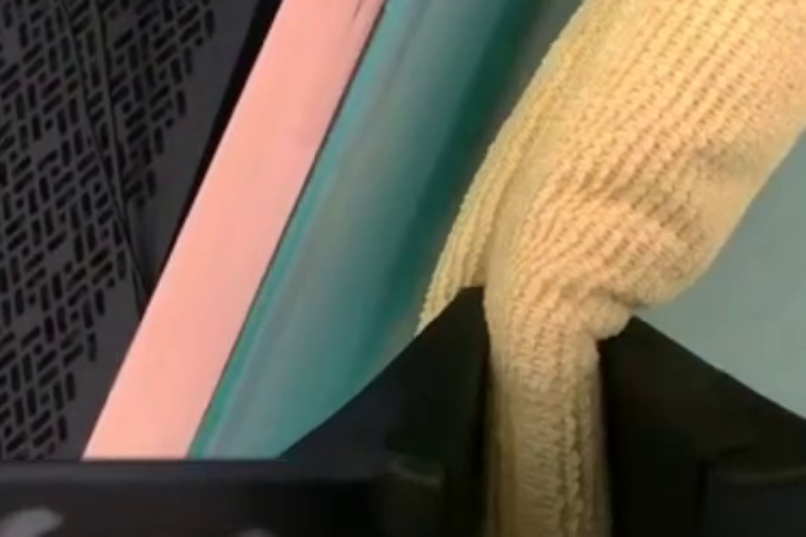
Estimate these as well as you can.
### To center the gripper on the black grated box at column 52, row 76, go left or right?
Left

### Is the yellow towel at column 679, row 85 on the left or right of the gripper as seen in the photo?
Right

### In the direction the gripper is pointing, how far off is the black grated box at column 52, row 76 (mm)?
298 mm

